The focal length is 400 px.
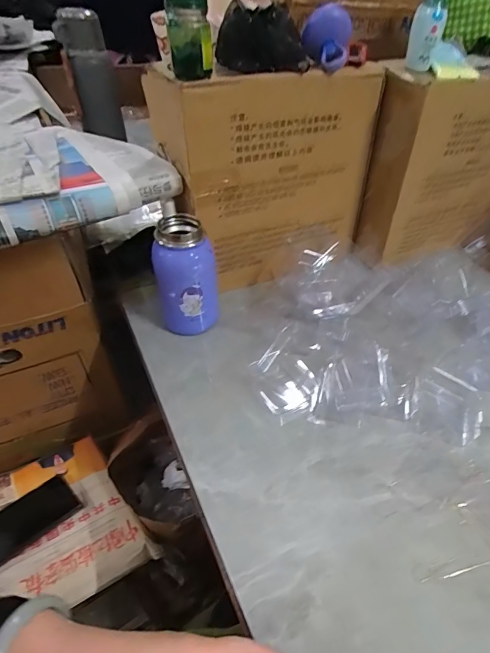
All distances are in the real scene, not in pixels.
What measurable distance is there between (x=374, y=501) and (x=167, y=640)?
0.22 meters

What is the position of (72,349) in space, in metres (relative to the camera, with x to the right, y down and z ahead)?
(-0.270, 0.045, 0.669)

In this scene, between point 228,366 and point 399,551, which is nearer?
point 399,551

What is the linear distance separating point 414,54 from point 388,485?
1.777 feet

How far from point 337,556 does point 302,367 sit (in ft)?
0.76

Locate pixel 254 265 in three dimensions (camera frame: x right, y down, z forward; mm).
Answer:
(21, -88, 635)

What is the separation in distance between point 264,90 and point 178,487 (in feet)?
2.04

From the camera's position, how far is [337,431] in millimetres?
432

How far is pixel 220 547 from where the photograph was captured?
34.4 cm

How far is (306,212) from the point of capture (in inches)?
24.54

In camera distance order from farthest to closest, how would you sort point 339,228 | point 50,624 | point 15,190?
point 339,228 > point 15,190 > point 50,624

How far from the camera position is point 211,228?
0.56 m

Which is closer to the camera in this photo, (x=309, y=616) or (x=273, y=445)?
(x=309, y=616)

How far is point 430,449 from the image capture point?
0.41 metres

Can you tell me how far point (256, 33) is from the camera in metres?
0.48

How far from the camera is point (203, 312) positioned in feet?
1.75

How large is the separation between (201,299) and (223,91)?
230 mm

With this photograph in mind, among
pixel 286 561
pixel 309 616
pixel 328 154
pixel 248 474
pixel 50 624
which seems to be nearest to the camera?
pixel 50 624

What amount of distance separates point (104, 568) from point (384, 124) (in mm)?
763

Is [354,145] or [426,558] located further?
[354,145]

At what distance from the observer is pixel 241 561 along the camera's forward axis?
0.33 m

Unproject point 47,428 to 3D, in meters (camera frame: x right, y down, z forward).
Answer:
(-0.356, 0.196, 0.752)

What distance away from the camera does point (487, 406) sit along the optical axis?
45.0 cm
